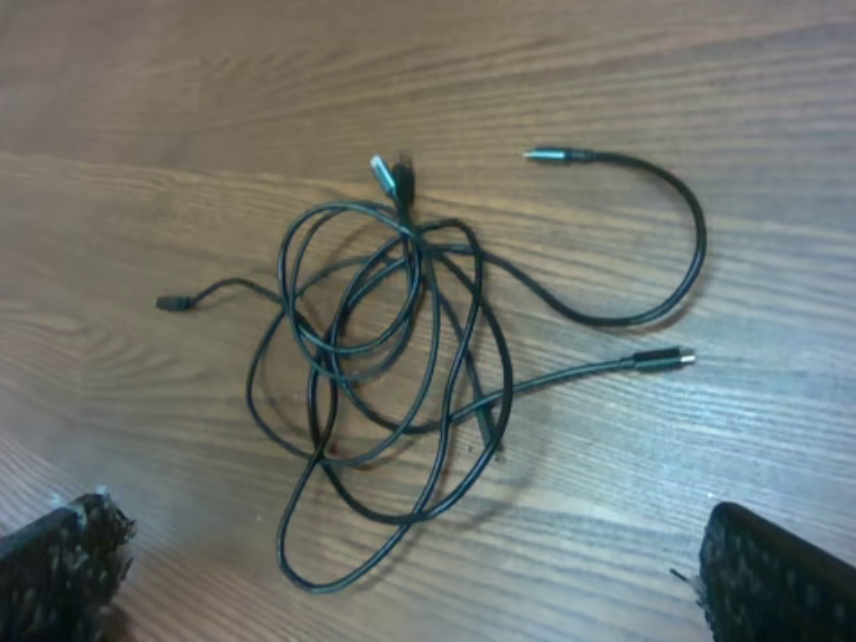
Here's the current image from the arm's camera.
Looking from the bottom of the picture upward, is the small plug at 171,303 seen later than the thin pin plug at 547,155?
No.
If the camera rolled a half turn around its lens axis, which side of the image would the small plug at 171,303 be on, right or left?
Right.
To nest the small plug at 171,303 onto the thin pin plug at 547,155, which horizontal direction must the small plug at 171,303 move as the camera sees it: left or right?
Right.
